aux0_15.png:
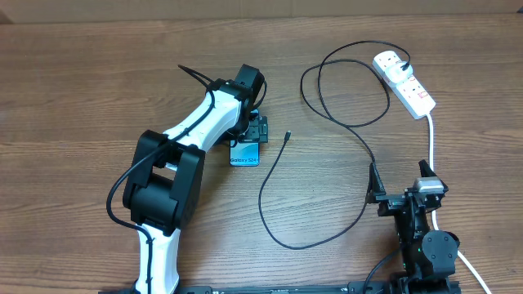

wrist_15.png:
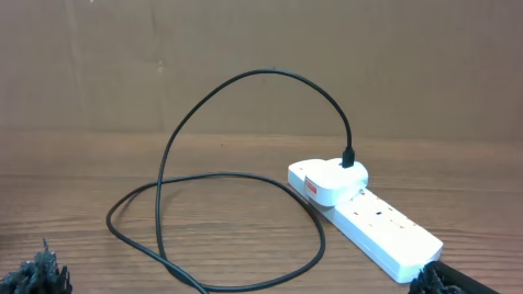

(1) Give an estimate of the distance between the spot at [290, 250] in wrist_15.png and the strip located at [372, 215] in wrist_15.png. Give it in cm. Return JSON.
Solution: {"value_cm": 9.5}
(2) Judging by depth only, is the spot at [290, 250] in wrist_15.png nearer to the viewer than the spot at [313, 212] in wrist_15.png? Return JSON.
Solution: {"value": true}
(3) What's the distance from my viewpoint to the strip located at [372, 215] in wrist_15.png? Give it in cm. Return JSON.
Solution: {"value_cm": 37.9}
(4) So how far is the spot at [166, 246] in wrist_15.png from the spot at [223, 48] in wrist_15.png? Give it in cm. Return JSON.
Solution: {"value_cm": 33.7}
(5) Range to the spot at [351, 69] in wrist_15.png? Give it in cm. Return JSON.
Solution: {"value_cm": 58.5}
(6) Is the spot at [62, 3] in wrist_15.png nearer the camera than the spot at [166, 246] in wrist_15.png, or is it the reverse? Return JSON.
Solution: {"value": "spot at [166, 246] in wrist_15.png"}
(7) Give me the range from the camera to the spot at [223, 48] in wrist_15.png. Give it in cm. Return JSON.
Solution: {"value_cm": 57.5}
